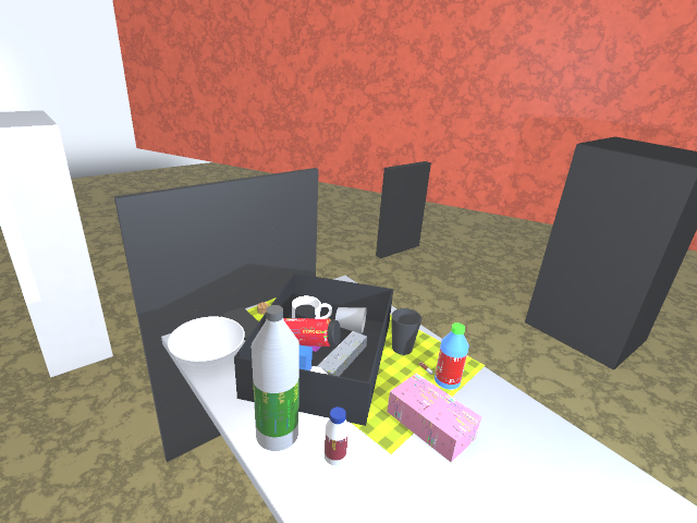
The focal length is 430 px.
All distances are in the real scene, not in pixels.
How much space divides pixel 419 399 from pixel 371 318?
39.0 centimetres

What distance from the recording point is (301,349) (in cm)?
98.5

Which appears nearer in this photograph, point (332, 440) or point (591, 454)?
point (332, 440)

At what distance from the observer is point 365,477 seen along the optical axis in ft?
2.73

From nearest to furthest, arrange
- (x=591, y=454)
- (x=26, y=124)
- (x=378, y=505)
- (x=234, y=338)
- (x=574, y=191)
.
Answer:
(x=378, y=505) → (x=591, y=454) → (x=234, y=338) → (x=26, y=124) → (x=574, y=191)

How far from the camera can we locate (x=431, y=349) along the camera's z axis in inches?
47.04

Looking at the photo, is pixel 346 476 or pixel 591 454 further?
pixel 591 454

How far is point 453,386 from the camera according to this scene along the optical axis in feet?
3.46

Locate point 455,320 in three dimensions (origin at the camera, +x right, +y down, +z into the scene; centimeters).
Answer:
(63.9, 35.4, 257.7)

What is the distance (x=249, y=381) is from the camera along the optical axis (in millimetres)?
959

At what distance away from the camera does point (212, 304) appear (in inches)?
58.22

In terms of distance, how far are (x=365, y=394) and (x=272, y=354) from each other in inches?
9.65

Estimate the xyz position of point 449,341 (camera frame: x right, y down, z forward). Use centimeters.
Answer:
(23.7, 18.8, 101.6)

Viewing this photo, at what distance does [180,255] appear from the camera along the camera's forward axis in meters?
1.33

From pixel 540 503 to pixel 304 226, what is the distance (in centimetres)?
111.2

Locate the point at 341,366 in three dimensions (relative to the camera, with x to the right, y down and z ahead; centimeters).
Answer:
(-1.7, 25.9, 106.6)

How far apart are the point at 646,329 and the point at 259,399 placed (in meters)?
2.38

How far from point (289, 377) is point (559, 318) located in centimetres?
207.1

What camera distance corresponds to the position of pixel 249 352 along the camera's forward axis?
40.02 inches

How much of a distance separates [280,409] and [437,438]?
32.5cm

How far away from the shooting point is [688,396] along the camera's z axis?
2.11 metres

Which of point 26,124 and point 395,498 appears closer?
point 395,498

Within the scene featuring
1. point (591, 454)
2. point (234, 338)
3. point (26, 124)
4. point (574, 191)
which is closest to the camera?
point (591, 454)
